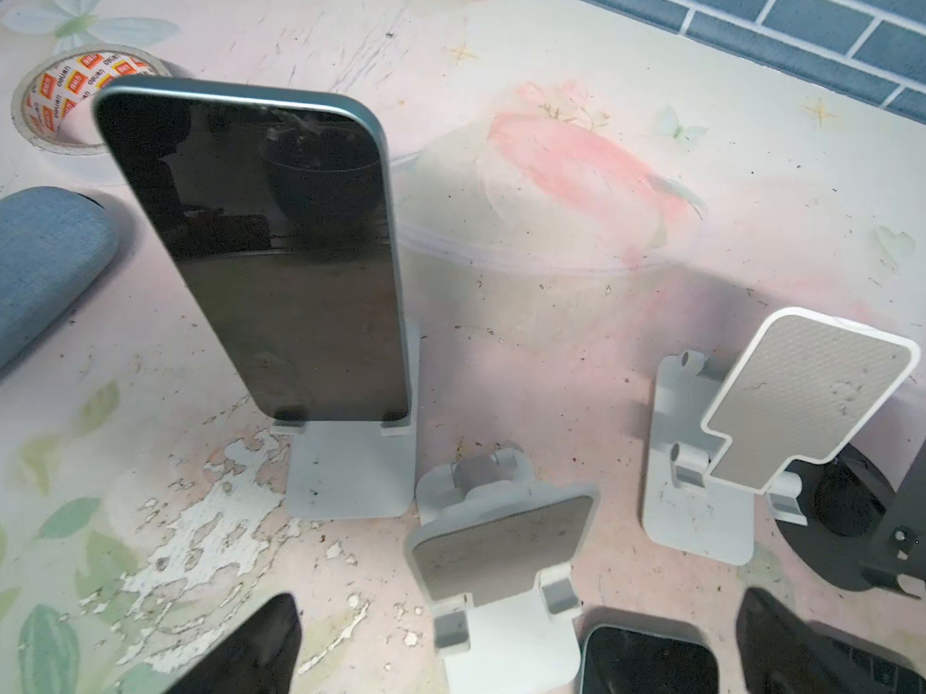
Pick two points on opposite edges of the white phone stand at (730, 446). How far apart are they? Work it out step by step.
Real size ≈ 14.3 cm
Edges: (663, 544), (821, 314)
Apparent size = √((821 − 663)² + (544 − 314)²) = 279 px
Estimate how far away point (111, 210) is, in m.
0.290
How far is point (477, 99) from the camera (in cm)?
36.5
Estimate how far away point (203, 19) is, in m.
0.361
